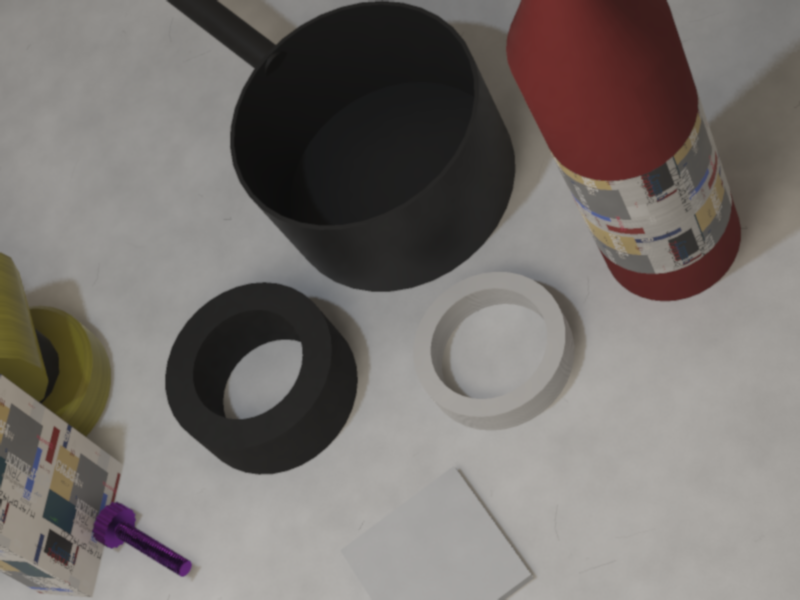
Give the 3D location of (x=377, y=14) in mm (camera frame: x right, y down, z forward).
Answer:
(-15, -189, 1117)

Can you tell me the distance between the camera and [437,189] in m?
1.037

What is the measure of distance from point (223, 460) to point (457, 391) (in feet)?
0.520

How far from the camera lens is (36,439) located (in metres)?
1.033

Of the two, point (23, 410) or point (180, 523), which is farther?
point (180, 523)

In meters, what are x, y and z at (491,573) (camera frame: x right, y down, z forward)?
(0.055, 0.163, 1.004)

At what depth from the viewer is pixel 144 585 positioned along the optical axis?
3.565ft

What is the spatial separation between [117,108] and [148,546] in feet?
1.192

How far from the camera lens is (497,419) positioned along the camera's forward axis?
1.036m

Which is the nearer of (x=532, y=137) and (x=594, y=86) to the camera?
(x=594, y=86)

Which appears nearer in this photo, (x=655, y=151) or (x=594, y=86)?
(x=594, y=86)

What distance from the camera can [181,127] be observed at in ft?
4.074

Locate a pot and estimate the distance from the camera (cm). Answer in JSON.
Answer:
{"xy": [368, 140], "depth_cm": 117.6}

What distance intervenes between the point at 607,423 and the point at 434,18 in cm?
28.4

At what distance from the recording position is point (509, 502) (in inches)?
40.49

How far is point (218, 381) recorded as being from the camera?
1122mm

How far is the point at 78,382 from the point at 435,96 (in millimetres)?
314

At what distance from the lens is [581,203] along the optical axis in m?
0.972
